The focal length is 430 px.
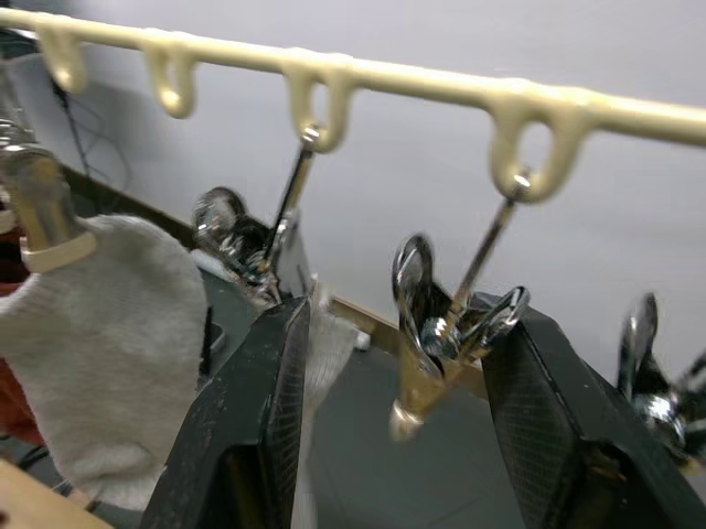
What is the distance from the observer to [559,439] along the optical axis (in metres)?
0.064

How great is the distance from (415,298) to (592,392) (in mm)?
41

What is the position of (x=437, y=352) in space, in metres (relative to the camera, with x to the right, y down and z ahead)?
(0.017, 0.019, 0.089)

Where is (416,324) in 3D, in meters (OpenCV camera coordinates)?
(0.014, 0.014, 0.097)

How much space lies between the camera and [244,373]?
0.231 ft

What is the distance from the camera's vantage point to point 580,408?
63 millimetres

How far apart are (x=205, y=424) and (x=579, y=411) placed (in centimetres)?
5.5

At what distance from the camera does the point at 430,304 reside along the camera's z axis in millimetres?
95

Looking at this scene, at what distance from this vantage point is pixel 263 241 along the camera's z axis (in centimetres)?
11.1

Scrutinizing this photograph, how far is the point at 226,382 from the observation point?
0.069 metres

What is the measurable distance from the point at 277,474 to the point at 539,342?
0.050 m

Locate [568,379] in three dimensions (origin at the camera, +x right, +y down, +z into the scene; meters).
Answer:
(0.035, 0.019, 0.068)

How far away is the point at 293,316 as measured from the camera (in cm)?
8.7

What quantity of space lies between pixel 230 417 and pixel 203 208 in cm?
7.2

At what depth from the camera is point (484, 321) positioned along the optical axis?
0.084 metres

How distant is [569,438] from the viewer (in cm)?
6.1

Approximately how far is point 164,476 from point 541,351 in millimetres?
62

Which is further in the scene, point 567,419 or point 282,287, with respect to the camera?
point 282,287

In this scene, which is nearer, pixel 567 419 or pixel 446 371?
pixel 567 419
